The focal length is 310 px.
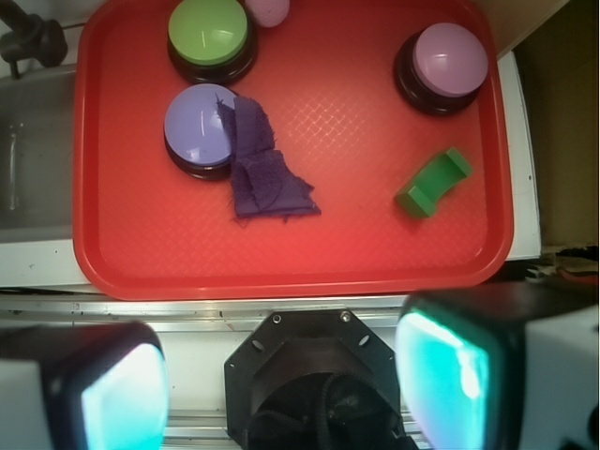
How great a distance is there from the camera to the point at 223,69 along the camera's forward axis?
27.2 cm

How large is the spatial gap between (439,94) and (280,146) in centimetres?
15.1

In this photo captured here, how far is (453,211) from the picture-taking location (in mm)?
291

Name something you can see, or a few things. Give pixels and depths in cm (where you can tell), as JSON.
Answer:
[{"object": "pink button", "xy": [445, 64], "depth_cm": 26.0}, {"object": "purple cloth", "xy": [263, 169], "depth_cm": 25.9}, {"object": "lavender-blue button", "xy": [200, 127], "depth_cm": 25.3}, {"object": "green button", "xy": [209, 35], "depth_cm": 25.9}, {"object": "pink ball", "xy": [267, 10]}, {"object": "red tray", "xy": [374, 253], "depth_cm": 28.8}]

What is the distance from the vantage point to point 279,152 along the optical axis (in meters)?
0.263

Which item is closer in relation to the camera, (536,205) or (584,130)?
(584,130)

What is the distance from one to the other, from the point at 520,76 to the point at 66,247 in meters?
0.489

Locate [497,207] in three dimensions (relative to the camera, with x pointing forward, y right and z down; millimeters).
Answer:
(282, 201, -21)

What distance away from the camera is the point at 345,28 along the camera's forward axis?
295mm

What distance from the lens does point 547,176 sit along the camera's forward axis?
0.289 meters

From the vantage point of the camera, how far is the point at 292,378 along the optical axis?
200 mm

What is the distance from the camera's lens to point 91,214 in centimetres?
27.9

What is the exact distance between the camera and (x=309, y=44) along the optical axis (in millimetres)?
293

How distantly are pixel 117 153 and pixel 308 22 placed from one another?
8.82 inches

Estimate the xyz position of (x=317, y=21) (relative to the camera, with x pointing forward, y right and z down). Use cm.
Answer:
(29.4, 3.2, -20.5)

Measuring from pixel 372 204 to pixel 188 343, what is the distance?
0.213 m

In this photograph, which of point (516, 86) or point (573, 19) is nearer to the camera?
point (573, 19)
